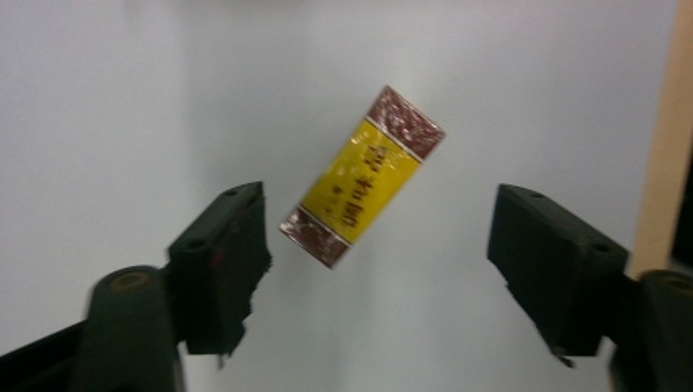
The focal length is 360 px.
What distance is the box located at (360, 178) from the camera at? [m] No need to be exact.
About 0.11 metres.
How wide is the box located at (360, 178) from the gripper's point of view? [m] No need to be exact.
About 0.02 metres.
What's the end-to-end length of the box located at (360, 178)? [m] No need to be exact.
About 0.06 metres.
